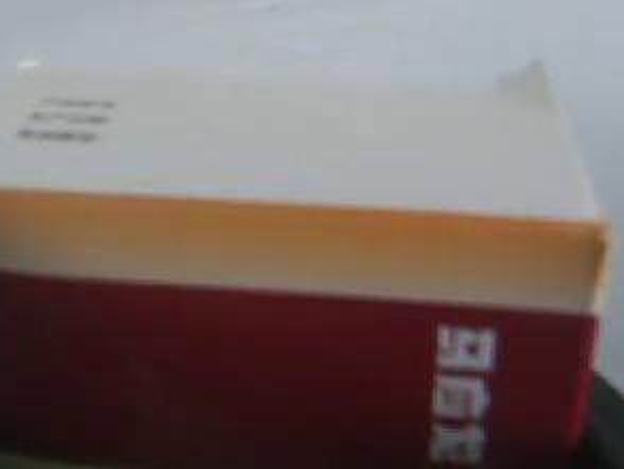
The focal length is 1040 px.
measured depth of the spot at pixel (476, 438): 3.5 in.
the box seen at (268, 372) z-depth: 3.4 in.
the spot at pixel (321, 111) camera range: 3.8 in.
